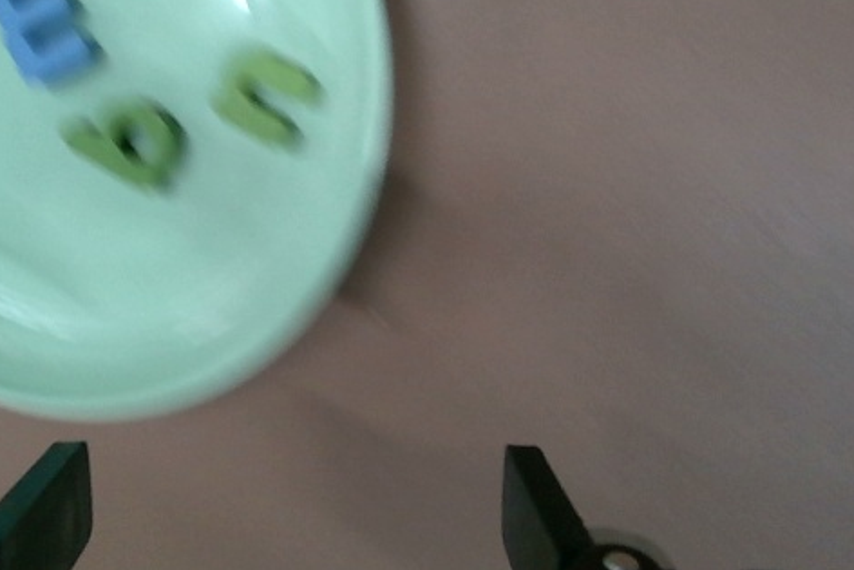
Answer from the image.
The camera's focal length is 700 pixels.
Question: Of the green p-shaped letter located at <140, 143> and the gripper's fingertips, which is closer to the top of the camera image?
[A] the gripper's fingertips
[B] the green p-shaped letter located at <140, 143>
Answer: [B] the green p-shaped letter located at <140, 143>

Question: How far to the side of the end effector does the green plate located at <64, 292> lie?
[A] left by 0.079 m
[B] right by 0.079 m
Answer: [A] left by 0.079 m

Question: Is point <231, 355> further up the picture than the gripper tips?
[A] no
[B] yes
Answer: [B] yes

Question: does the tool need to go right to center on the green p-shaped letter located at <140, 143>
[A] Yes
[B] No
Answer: [B] No

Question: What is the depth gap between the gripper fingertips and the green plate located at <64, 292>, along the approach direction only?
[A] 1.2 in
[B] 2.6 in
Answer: [B] 2.6 in

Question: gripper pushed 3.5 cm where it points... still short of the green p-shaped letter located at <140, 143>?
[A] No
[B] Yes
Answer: [B] Yes

